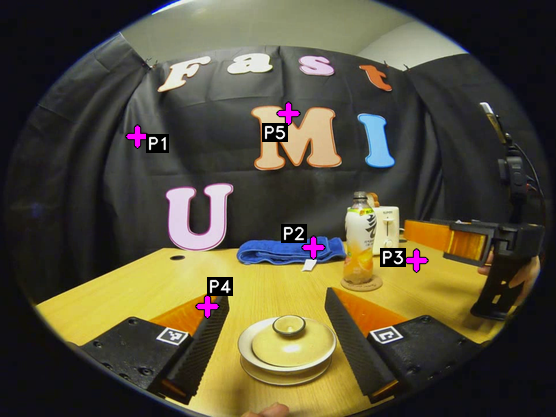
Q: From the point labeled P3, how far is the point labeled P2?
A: 0.363m
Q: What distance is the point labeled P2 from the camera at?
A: 0.623m
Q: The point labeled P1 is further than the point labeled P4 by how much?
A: 0.689m
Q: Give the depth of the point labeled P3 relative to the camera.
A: 0.441m
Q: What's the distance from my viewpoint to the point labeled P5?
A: 0.840m
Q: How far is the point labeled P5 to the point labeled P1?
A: 0.890m
